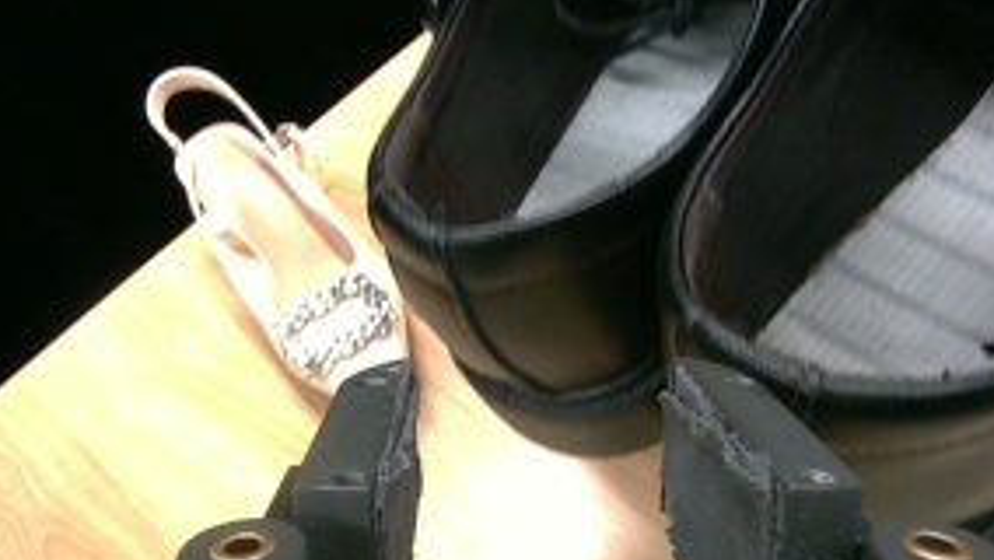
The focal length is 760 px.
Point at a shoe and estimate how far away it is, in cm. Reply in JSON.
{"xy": [320, 337], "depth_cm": 36.8}
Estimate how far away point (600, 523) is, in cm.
31.3
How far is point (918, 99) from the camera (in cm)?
17.6
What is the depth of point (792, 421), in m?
0.083
